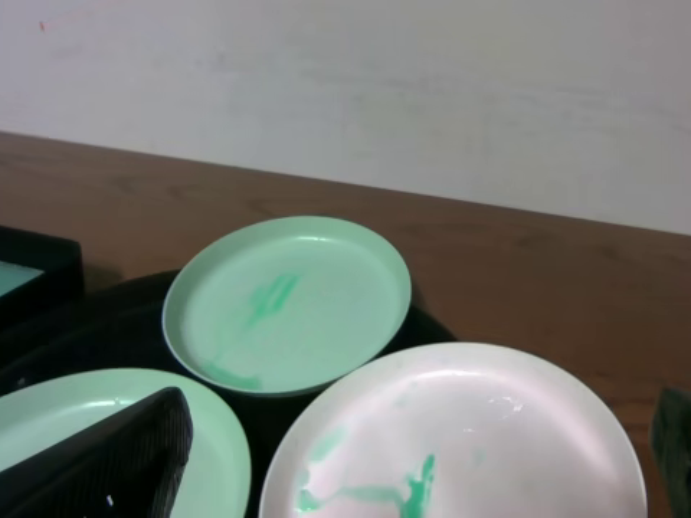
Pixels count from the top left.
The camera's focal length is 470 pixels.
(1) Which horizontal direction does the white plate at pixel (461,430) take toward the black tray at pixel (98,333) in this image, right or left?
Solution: Left.
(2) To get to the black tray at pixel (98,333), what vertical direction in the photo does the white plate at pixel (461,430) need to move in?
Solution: Up.
